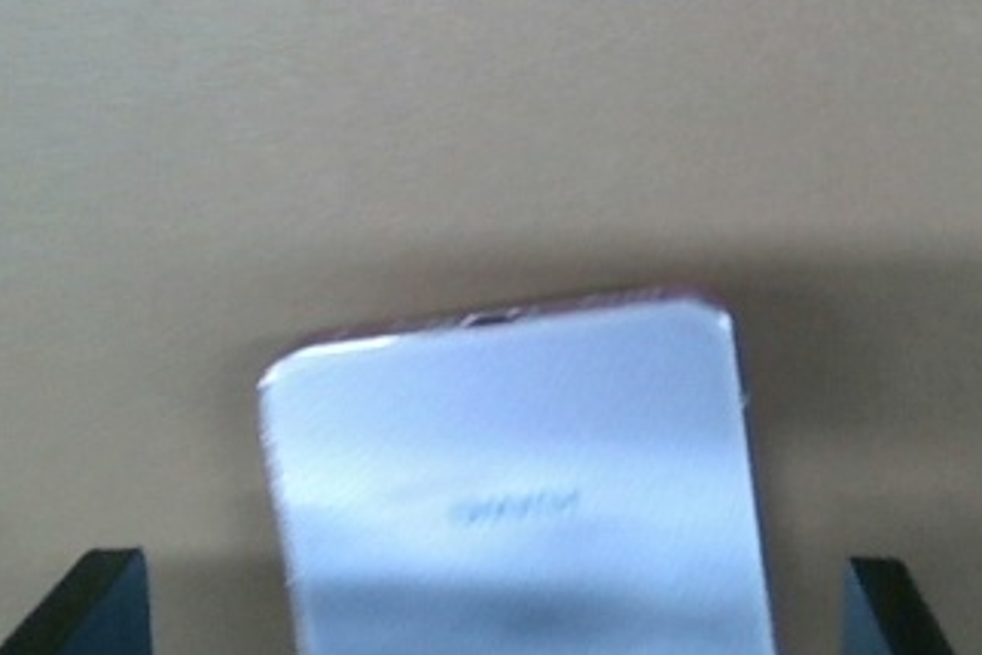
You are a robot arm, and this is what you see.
**Is the gap between the fingertips and the pale lilac-white phone located at x=526, y=574 smaller than 30 millimetres?**
Yes

